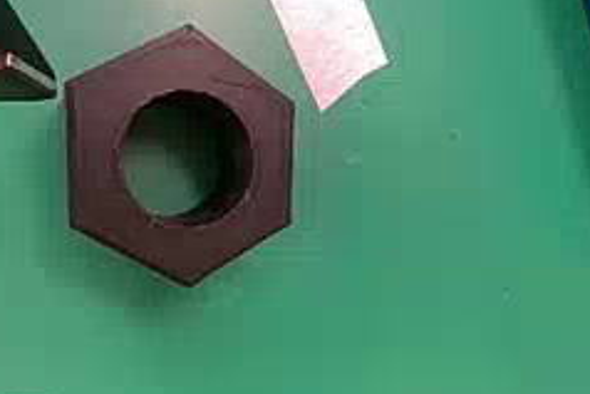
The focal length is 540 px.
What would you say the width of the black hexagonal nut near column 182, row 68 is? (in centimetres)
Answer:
8.3 centimetres
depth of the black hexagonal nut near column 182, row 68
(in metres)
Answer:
0.196 metres
